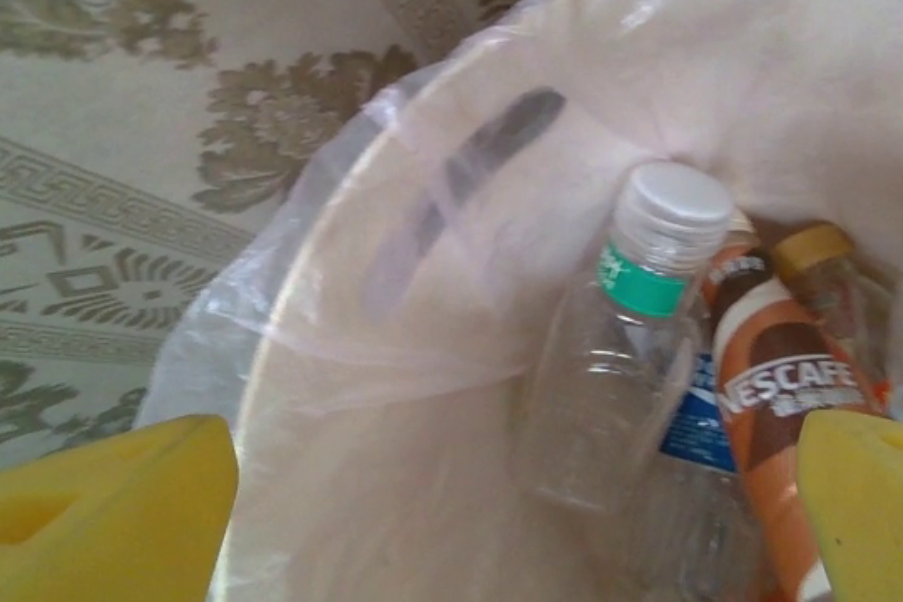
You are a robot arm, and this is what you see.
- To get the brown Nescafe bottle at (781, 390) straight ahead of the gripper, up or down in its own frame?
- Down.
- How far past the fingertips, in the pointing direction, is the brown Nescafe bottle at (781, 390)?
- 4.6 in.
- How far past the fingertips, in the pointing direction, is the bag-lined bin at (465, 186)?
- 4.4 in.
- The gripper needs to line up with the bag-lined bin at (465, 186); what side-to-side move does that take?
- 0.5 in to the left.
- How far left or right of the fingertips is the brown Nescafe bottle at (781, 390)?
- 4.0 in to the right.
